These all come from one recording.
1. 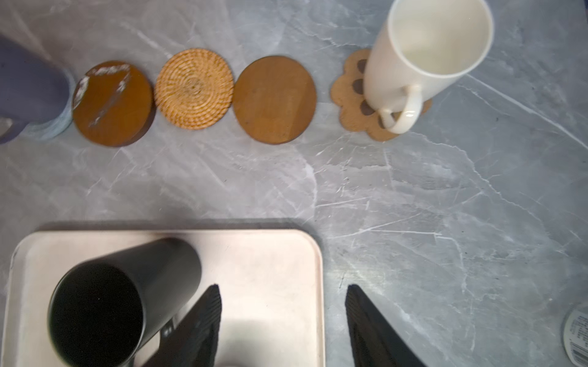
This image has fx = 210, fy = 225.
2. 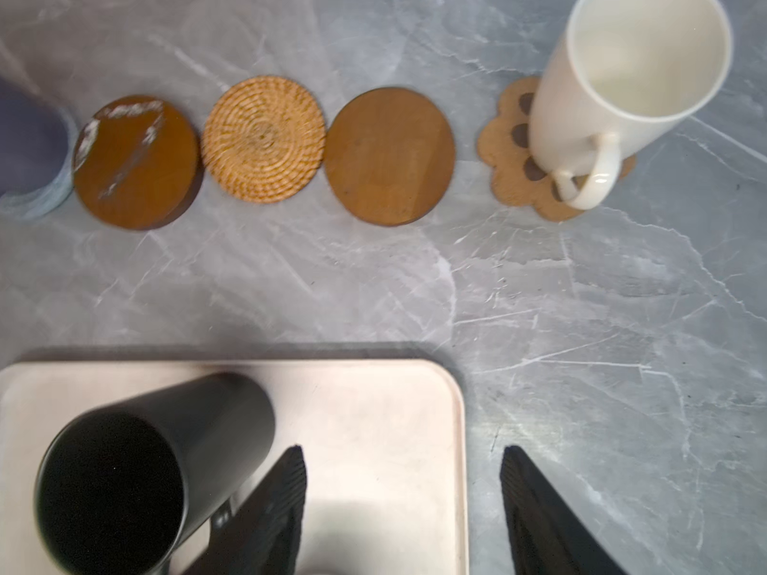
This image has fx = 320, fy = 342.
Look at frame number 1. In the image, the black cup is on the left.
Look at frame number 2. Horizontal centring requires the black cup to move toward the right.
